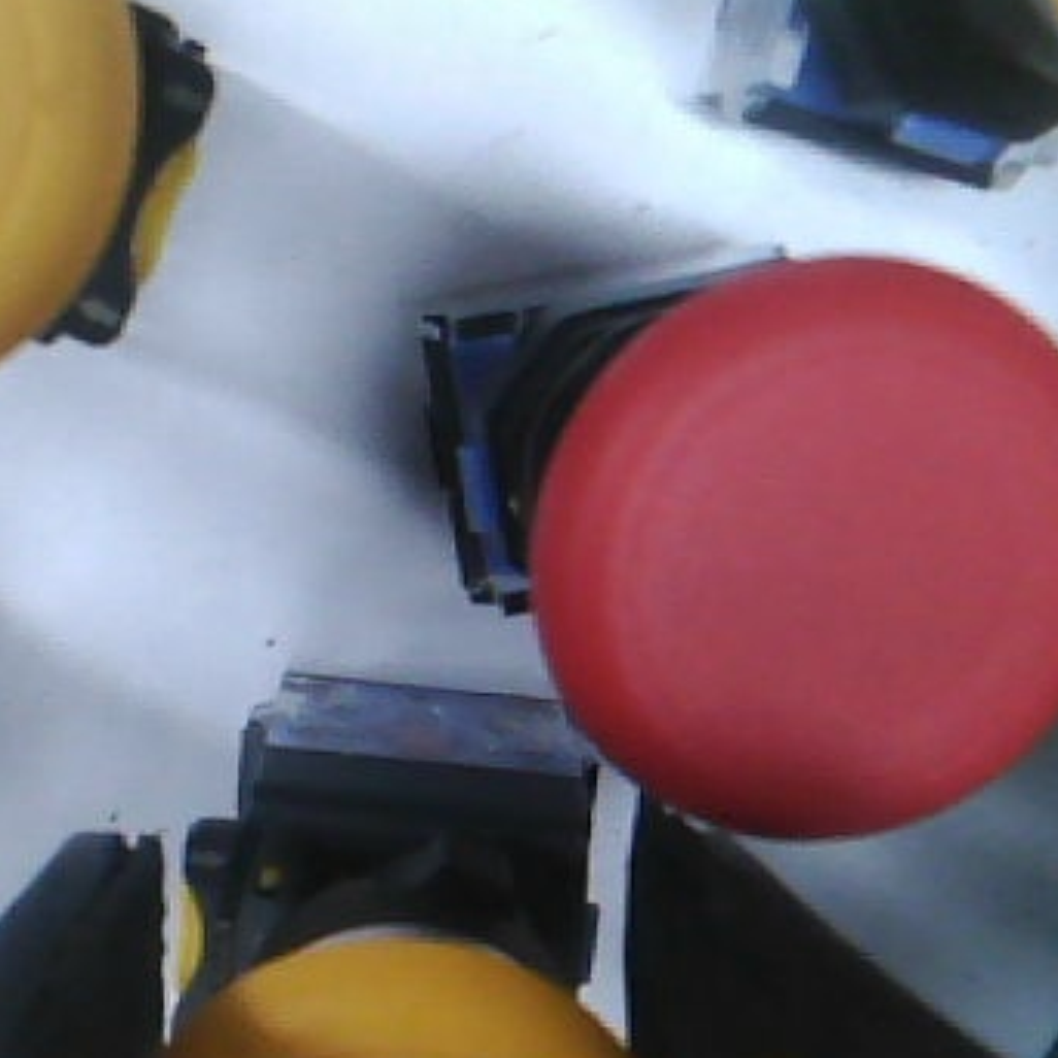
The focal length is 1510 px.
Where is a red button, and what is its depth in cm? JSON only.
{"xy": [833, 508], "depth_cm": 9.3}
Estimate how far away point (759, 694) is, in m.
0.096
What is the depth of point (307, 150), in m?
0.158
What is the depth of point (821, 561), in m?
0.094
